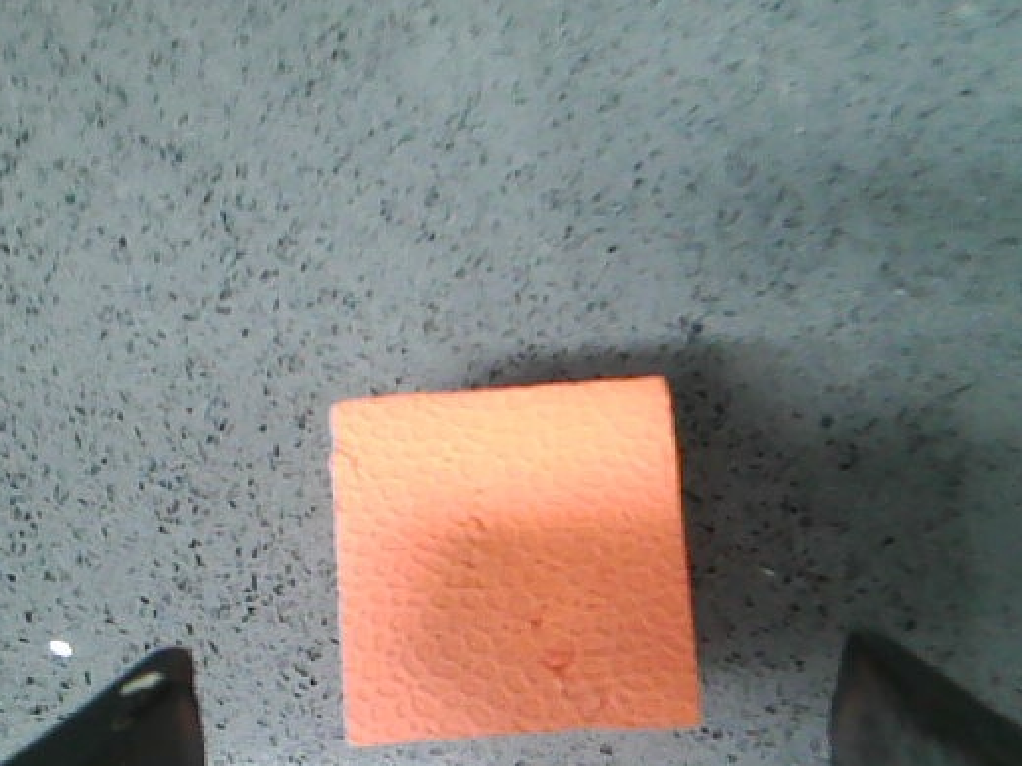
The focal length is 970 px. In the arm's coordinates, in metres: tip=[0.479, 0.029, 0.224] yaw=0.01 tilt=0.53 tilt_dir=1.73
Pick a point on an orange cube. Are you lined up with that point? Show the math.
Orange cube: pixel (515, 561)
Spot straight below the gripper: (562, 685)
Offset right in the picture ≈ -0.008 m
Offset up in the picture ≈ 0.021 m
Picture right, in the arm's axes = (cos(yaw), sin(yaw)) = (cos(0.01), sin(0.01)) = (1.000, 0.010)
Picture up, in the arm's axes = (-sin(yaw), cos(yaw)) = (-0.010, 1.000)
Move = offset right * picture right + offset up * picture up = -0.008 * (1.000, 0.010) + 0.021 * (-0.010, 1.000) = (-0.008, 0.021) m
Target = tip + move = (0.479, 0.029) + (-0.008, 0.021) = (0.471, 0.050) m
Length of the move = sqrt((-0.008)^2 + 0.021^2) = 0.022 m
Lined up (within 0.02 m)? 0.022 >= 0.02, so no
